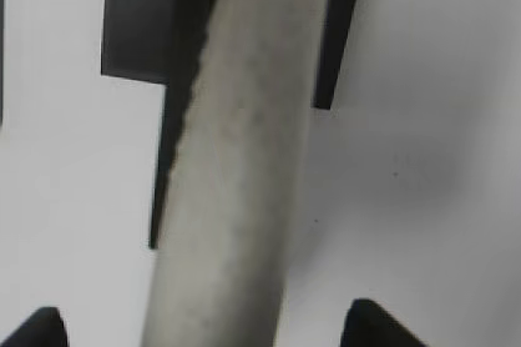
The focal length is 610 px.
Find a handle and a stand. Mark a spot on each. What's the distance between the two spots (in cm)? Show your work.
Handle: pixel (233, 175), depth ≈ 7.5 cm
Stand: pixel (138, 11), depth ≈ 19.2 cm
Difference in the image plane ≈ 6.6 cm
Depth difference = 19.2 − 7.5 = 11.7 cm
Straight-line distance = √(difference in the image plane² + depth difference²) = √(6.6² + 11.7²) = 13.4 cm
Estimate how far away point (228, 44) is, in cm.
7.3
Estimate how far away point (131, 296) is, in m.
0.25
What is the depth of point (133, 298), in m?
0.25
